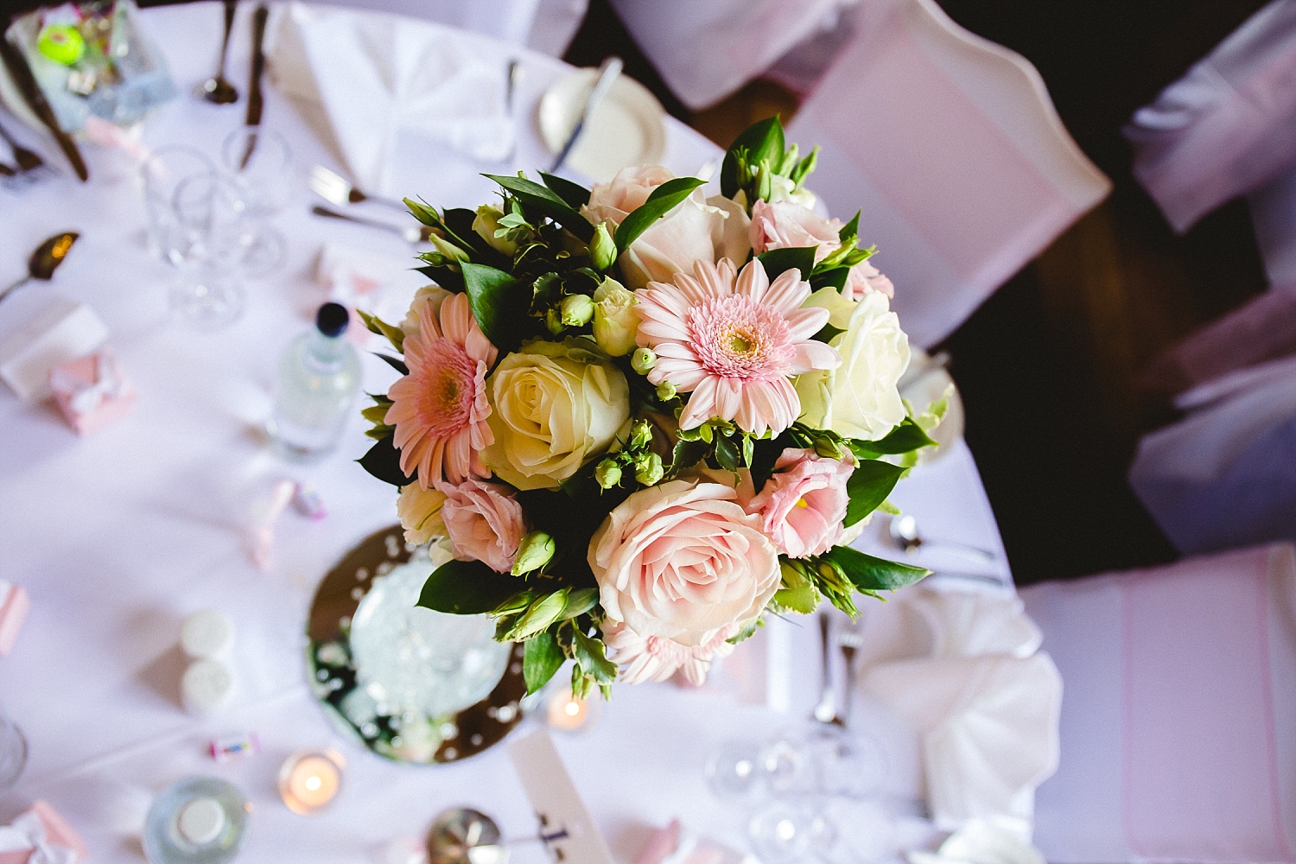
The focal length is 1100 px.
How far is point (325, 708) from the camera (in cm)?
105.4
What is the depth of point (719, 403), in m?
0.706
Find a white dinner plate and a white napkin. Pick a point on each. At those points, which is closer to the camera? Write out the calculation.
White dinner plate: at (606, 126), depth ≈ 135.9 cm
White napkin: at (977, 729), depth ≈ 118.7 cm
Comparison: 118.7 < 135.9
Closer to the camera: white napkin
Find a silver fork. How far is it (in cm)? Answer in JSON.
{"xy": [375, 223], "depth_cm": 124.1}
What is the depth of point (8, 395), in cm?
107.8
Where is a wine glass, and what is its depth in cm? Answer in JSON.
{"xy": [261, 184], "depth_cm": 118.1}
